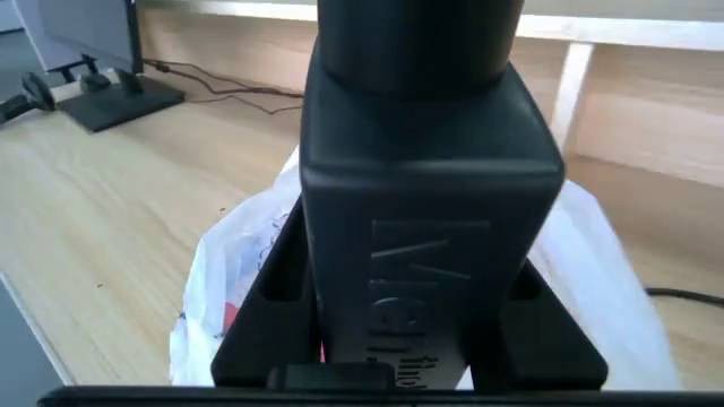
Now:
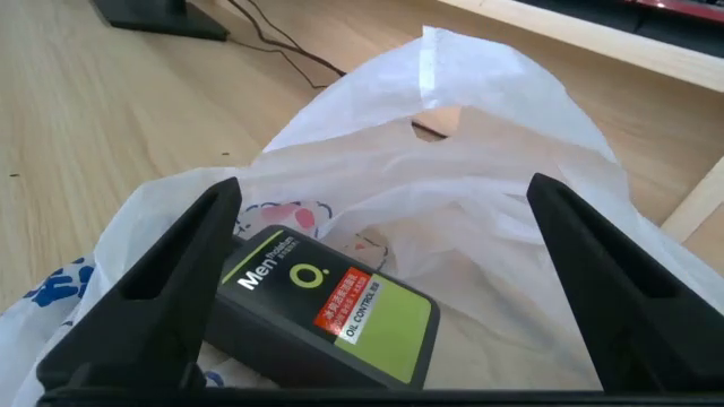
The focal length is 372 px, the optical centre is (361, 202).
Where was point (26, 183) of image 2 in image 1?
[111, 289]
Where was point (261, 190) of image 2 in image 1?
[254, 236]
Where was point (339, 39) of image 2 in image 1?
[275, 60]
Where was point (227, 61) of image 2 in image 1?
[194, 121]
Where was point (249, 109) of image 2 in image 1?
[226, 161]
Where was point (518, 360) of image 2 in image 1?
hidden
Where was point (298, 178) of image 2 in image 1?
[274, 219]
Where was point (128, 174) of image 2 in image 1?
[166, 255]
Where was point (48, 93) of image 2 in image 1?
[84, 216]
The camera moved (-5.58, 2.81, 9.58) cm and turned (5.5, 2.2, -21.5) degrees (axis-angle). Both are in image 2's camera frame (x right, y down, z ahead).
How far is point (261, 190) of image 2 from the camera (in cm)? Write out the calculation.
Same point in image 1: (254, 236)
Lens distortion: small
Without the rotation = (254, 236) rotated by (-5.5, -2.2, 21.5) degrees = (226, 227)
Shift in y = 227 - 190 = 37 px
Pixels from centre = 227 - 202 = 25 px
Depth = (focal length × move down - pixels from centre × move ahead) / shift = (372 × 2.81 - 25 × 9.58) / 37 = (1045.32 - 239.5) / 37 = 805.82 / 37 = 21.8 cm
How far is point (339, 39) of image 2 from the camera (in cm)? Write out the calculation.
Same point in image 1: (275, 60)
Lens distortion: small
Without the rotation = (275, 60) rotated by (-5.5, -2.2, 21.5) degrees = (314, 75)
Shift in y = 75 - 39 = 36 px
Pixels from centre = 75 - 202 = -127 px
Depth = (focal length × move down - pixels from centre × move ahead) / shift = (372 × 2.81 - (-127) × 9.58) / 36 = (1045.32 - (-1216.66)) / 36 = 2261.98 / 36 = 62.8 cm
